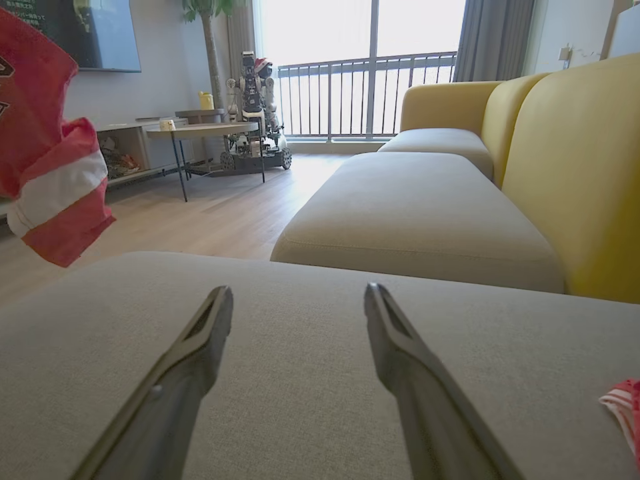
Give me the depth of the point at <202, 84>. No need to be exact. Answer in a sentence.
Its depth is about 3.5 m.
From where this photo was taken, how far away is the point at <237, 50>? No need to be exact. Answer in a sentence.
I'd estimate 3.8 m.
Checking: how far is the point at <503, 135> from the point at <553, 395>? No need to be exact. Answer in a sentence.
My estimate is 1.6 m.
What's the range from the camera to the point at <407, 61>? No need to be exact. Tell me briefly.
Maybe 3.6 m.
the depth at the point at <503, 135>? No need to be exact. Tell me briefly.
About 1.6 m.
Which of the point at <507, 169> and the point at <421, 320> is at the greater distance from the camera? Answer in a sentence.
I'd go with the point at <507, 169>.
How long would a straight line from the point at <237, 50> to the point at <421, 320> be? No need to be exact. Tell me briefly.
roughly 4.3 m
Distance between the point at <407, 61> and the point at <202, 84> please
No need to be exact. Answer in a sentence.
I'd say 2.2 m.
